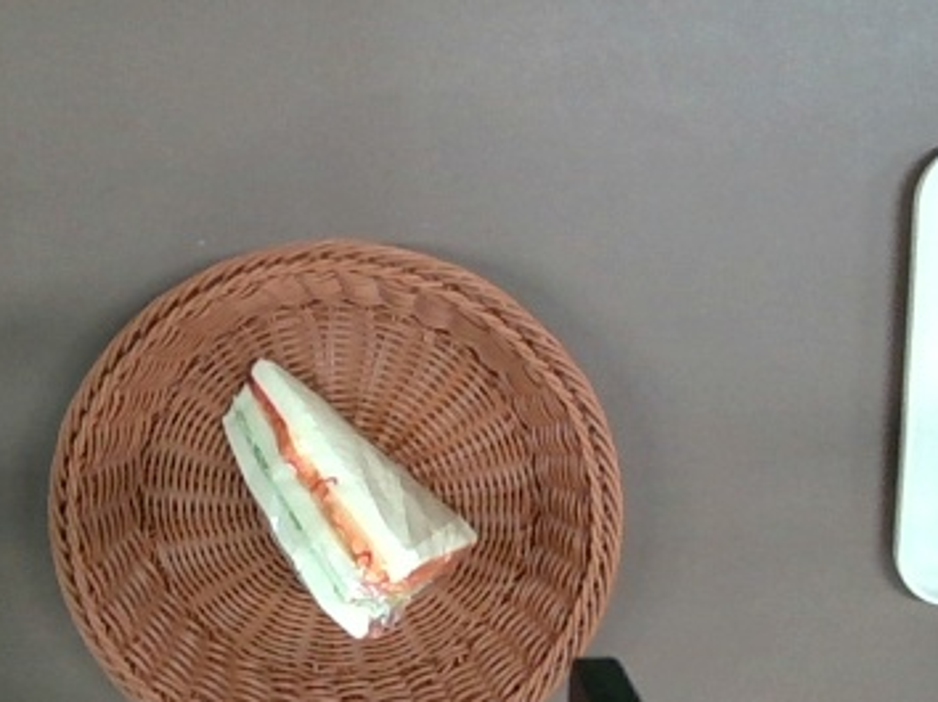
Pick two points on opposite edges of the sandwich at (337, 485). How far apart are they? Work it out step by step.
Real size ≈ 6.5 cm
Opposite edges: (283, 549), (371, 446)
Size in pixels = √((371 - 283)² + (549 - 446)²) = 135 px
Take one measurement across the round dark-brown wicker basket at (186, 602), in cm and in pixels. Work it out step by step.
Real size ≈ 29.3 cm
Opposite edges: (51, 511), (621, 511)
Size in pixels = 621 - 51 = 570 px
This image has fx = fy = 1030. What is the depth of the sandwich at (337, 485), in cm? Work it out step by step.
Distance = focal length × real size / size in pixels = 1030 × 6.5 / 135 = 49.6 cm
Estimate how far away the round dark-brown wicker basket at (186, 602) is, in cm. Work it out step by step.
Distance = focal length × real size / size in pixels = 1030 × 29.3 / 570 = 52.9 cm
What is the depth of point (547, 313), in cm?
56.1
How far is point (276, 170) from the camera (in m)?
0.545
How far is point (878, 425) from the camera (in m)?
0.575
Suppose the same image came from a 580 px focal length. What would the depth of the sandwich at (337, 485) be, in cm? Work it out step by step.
Distance = focal length × real size / size in pixels = 580 × 6.5 / 135 = 27.9 cm
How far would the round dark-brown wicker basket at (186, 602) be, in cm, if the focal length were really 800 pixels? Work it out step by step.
Distance = focal length × real size / size in pixels = 800 × 29.3 / 570 = 41.1 cm
